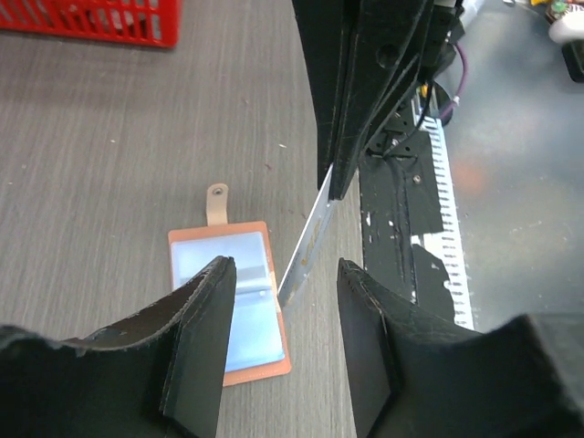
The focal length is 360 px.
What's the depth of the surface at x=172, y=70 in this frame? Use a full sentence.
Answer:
The range from the camera to the surface at x=172, y=70 is 44.8 cm.
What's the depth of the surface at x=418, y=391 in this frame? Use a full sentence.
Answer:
The range from the camera to the surface at x=418, y=391 is 6.1 cm.
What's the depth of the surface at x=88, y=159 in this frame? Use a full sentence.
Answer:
The range from the camera to the surface at x=88, y=159 is 38.8 cm.
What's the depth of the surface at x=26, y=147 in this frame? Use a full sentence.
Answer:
The range from the camera to the surface at x=26, y=147 is 38.0 cm.
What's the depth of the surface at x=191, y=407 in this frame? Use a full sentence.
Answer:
The range from the camera to the surface at x=191, y=407 is 8.2 cm.
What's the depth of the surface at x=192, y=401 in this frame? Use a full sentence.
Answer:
The range from the camera to the surface at x=192, y=401 is 8.3 cm.
